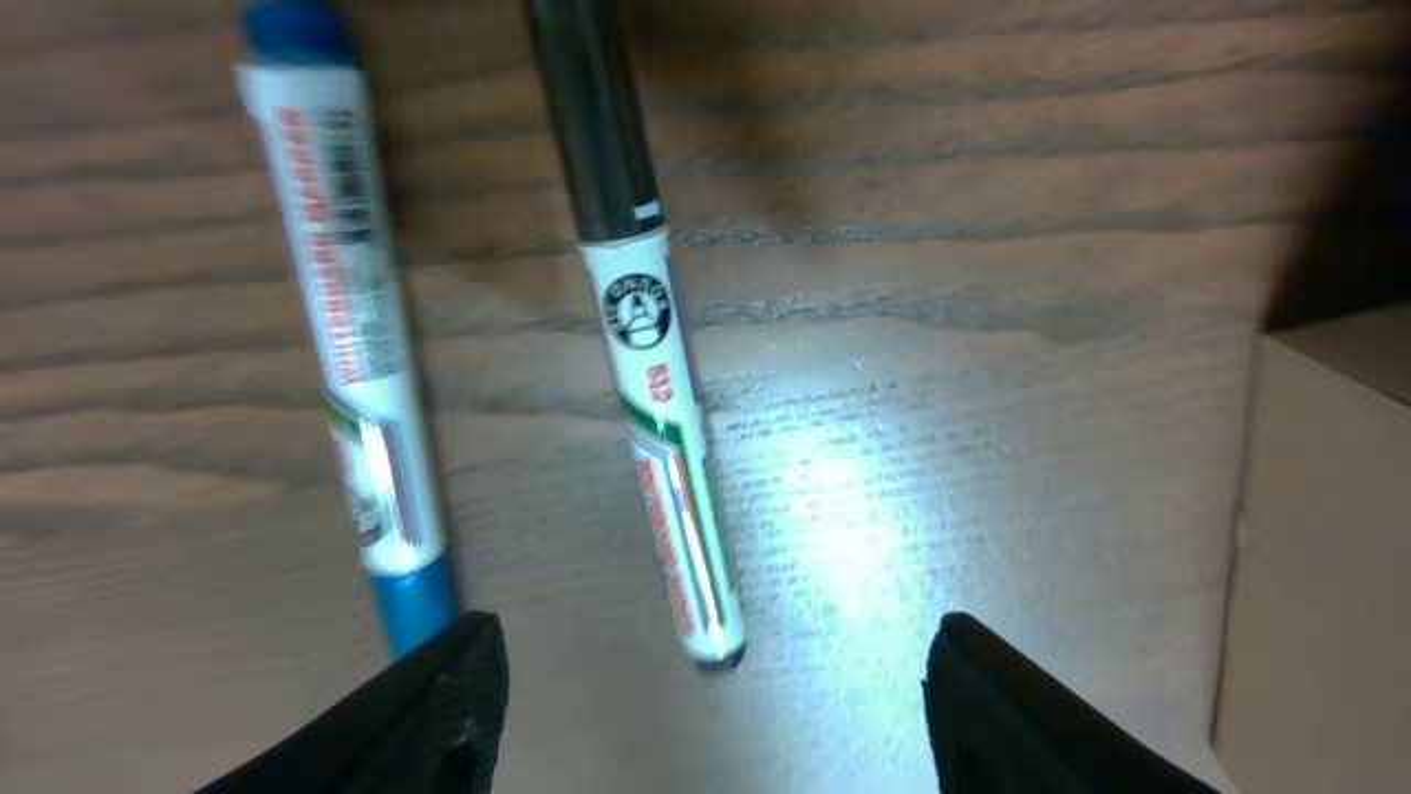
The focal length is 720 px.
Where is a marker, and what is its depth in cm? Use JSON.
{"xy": [580, 47], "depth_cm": 10.5}
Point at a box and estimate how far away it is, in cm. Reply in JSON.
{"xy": [1315, 680], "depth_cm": 15.2}
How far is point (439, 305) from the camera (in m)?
0.13
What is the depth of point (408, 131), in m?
0.12
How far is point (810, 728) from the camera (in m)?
0.19
